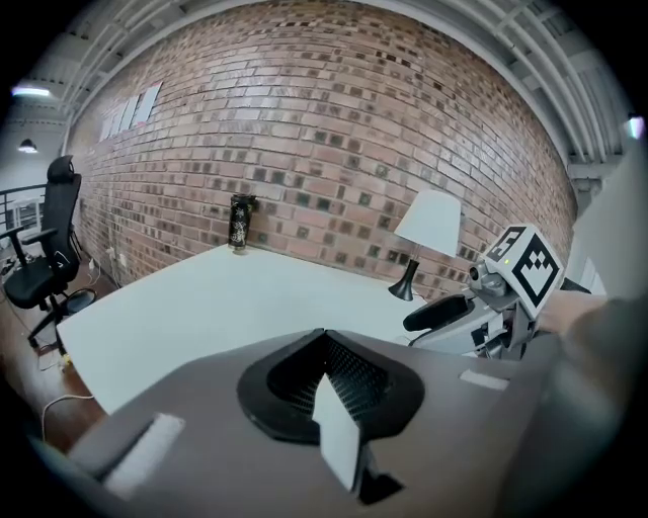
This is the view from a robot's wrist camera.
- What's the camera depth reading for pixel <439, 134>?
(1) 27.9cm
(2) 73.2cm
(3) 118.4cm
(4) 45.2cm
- 4
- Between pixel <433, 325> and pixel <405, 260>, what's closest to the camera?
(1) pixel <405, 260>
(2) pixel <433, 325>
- 2
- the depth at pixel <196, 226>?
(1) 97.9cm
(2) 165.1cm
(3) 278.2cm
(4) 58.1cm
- 4
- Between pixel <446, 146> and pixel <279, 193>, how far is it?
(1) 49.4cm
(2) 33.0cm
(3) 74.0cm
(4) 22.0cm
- 3
